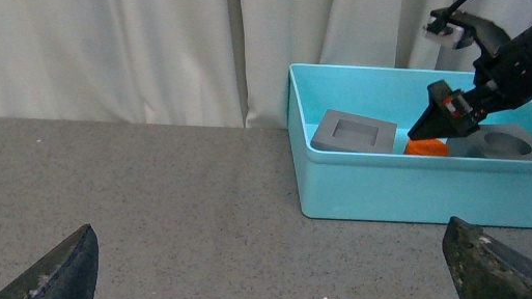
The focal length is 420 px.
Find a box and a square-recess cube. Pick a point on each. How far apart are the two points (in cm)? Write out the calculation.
Box: pixel (345, 186), depth ≈ 45.2 cm
Square-recess cube: pixel (350, 132), depth ≈ 51.6 cm
Difference across the image ≈ 6.7 cm
Depth difference = 51.6 - 45.2 = 6.4 cm
Distance = √(difference across the image² + depth difference²) = √(6.7² + 6.4²) = 9.3 cm
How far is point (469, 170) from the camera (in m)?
0.428
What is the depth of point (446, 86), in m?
0.456
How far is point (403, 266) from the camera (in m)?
0.431
